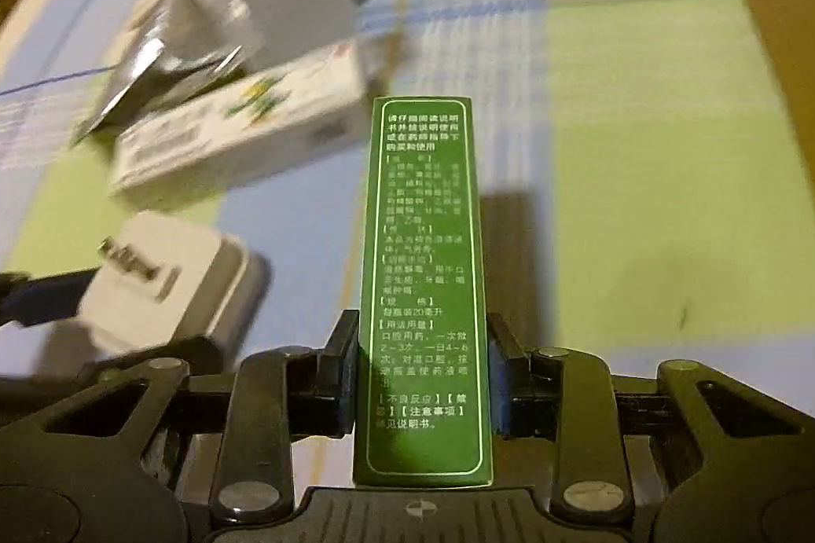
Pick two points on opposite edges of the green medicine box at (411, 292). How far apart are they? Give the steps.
Physical size ~ 2.5 cm
Endpoints: (361, 292), (485, 292)
Apparent size = 485 - 361 = 124 px
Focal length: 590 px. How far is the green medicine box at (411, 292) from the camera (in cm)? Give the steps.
Depth = focal length * physical size / apparent size = 590 * 2.5 / 124 = 11.9 cm
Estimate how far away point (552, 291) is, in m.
0.192
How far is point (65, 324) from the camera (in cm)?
23.7
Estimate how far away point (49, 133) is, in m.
0.328
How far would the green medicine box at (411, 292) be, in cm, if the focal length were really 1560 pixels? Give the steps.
Depth = focal length * physical size / apparent size = 1560 * 2.5 / 124 = 31.5 cm
